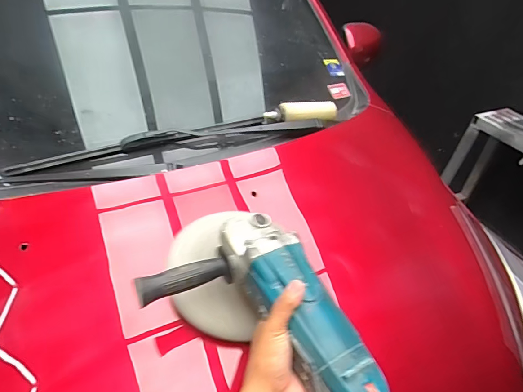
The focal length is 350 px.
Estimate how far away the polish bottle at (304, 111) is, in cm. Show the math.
Edge pixels: (263, 113), (337, 112)
Physical size ≈ 19.0 cm
Size in the image = √((337 − 263)² + (113 − 112)²) = 74 px
Depth = focal length × physical size ÷ size in the image = 350 × 19.0 ÷ 74 = 89.9 cm
